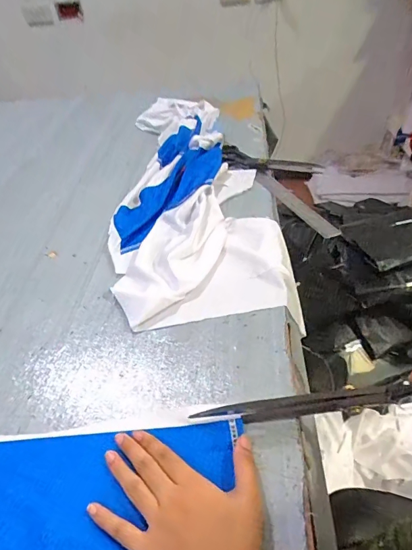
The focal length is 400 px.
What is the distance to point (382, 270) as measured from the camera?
91.4 cm

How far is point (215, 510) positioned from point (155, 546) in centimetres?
5.0

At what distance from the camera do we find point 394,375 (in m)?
0.967

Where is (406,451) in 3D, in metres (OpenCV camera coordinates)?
(0.448, 0.393, 0.890)

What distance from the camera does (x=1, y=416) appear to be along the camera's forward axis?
1.341ft

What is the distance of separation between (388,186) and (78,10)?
1.660m

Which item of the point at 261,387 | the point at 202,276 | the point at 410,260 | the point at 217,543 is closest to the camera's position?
the point at 217,543

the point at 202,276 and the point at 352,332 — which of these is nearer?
the point at 202,276

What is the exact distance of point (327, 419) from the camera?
909 millimetres

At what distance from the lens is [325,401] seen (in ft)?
1.174

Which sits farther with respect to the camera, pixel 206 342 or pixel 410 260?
pixel 410 260

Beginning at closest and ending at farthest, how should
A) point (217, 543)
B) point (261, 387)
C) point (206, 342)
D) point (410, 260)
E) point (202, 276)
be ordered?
point (217, 543)
point (261, 387)
point (206, 342)
point (202, 276)
point (410, 260)

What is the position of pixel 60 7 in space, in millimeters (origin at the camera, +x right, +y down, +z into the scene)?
(-698, -1281, 1909)

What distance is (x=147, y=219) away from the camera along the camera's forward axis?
665mm

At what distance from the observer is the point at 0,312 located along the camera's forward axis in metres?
0.525

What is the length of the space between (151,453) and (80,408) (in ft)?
0.332

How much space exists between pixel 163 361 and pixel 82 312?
0.464 feet

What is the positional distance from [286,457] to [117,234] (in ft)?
1.397

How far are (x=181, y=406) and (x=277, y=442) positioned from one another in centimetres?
9.9

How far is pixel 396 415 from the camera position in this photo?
0.937 metres

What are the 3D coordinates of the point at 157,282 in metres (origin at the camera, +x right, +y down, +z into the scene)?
(-0.065, 0.010, 0.530)

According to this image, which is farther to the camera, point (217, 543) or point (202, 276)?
point (202, 276)

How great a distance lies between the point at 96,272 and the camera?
56.8 cm
